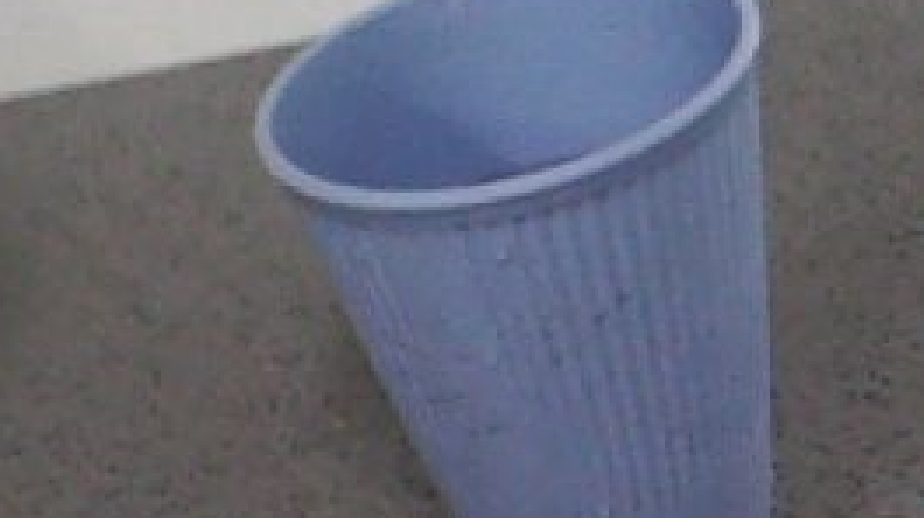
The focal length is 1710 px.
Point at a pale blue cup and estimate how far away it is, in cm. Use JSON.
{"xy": [544, 292], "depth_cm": 25.1}
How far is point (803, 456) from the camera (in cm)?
34.1
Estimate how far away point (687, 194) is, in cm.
25.1
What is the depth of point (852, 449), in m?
0.340
